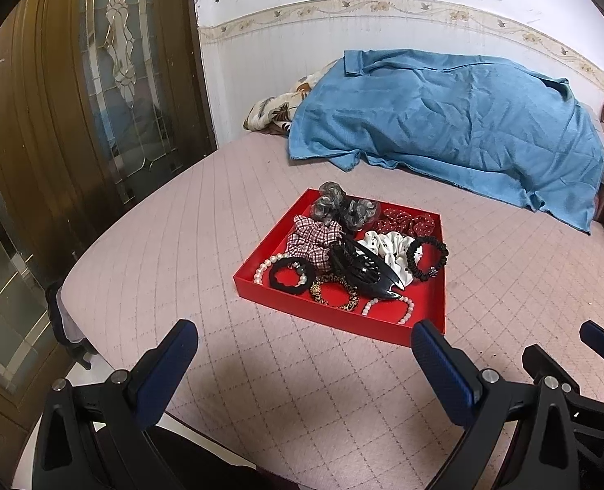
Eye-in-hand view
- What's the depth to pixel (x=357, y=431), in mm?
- 174 millimeters
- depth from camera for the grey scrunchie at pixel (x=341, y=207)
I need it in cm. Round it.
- 37 centimeters
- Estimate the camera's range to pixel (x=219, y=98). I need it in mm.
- 1059 millimeters
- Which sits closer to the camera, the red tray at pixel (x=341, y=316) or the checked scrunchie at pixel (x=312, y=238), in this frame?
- the red tray
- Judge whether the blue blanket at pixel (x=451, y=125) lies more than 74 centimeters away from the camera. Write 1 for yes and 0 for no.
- 0
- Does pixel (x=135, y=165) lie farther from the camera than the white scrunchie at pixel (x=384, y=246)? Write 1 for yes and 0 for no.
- 1
